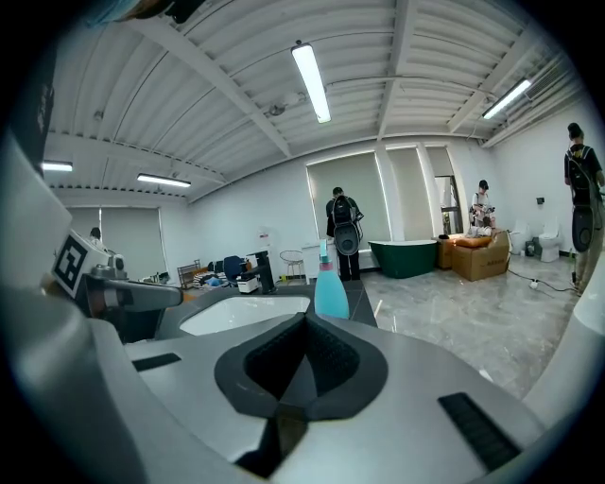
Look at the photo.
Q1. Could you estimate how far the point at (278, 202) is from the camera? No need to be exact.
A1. About 329 centimetres from the camera.

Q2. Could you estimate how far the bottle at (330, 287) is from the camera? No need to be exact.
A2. About 31 centimetres from the camera.

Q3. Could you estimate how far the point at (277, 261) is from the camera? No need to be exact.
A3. About 341 centimetres from the camera.

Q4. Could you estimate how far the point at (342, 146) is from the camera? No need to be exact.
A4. About 282 centimetres from the camera.

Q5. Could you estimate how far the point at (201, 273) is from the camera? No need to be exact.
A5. About 367 centimetres from the camera.

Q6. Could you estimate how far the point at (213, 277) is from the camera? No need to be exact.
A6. About 300 centimetres from the camera.

